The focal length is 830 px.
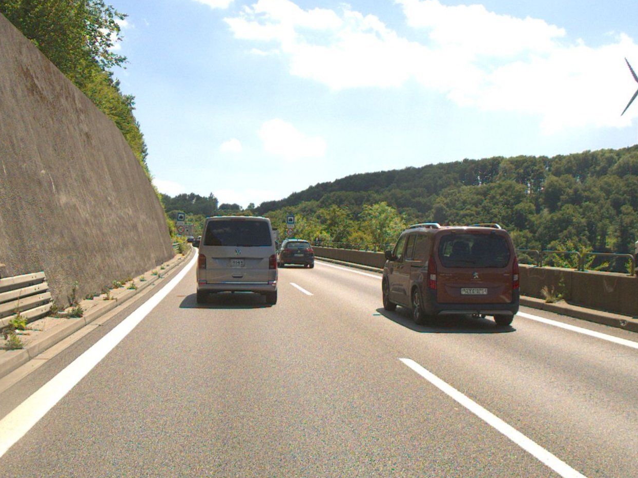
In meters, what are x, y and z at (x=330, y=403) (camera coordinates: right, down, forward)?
(0.11, 1.48, 7.82)

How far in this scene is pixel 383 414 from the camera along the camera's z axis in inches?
293

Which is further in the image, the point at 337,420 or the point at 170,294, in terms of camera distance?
the point at 170,294

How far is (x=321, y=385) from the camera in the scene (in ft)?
28.6

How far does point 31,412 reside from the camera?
7013mm

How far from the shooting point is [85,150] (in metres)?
23.6

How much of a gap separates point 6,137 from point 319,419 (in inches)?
389

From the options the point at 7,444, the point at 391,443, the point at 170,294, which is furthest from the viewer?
the point at 170,294

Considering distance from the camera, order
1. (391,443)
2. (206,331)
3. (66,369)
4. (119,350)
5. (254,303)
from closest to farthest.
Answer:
(391,443) < (66,369) < (119,350) < (206,331) < (254,303)

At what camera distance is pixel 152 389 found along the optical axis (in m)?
8.32

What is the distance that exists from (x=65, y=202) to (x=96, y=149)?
8.32m

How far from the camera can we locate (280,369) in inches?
384

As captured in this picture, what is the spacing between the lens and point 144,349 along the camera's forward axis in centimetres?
1113

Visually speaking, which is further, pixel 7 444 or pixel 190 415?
pixel 190 415

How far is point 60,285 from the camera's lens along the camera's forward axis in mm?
15445

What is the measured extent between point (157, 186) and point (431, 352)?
39.0 meters

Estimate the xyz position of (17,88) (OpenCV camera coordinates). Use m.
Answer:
(-6.14, -2.93, 16.44)

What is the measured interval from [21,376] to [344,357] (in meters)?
4.15

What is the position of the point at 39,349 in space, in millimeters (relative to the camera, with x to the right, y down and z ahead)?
(-3580, 1358, 10375)

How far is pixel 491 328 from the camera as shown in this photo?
1511 cm

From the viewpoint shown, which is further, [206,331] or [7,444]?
[206,331]

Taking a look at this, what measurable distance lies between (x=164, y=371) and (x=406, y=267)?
8177 millimetres

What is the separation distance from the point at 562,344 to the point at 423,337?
2.13m
